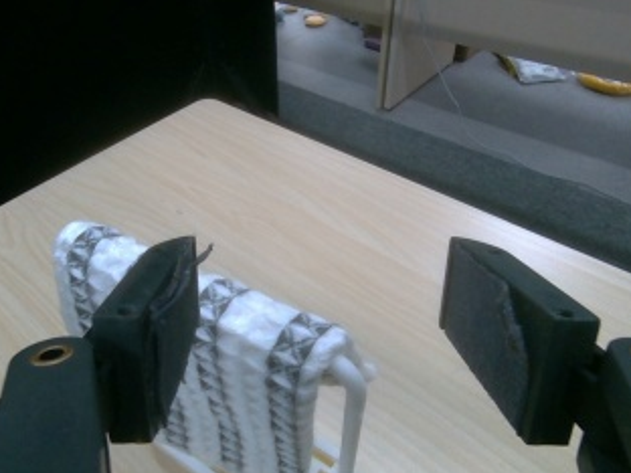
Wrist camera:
**Question:** Answer this for the image: the point at (35,245) closer to the camera than the point at (575,401)? (Y/N)
**Answer:** N

**Question:** Is the point at (399,207) farther from the camera than the point at (561,96)? (Y/N)
**Answer:** N

**Question:** In the actual world, the point at (603,235) is how far from the point at (561,96)?
**Answer:** 81.5 cm

**Question:** Need to know if the point at (57,77) is further from the camera than the point at (57,227). (Y/N)
**Answer:** Y

**Question:** depth from camera for the point at (603,235)
**Answer:** 132.9 cm

**Question:** What is the true 3D distance from the point at (575,401) to the point at (399,207)?
**Answer:** 42.6 cm

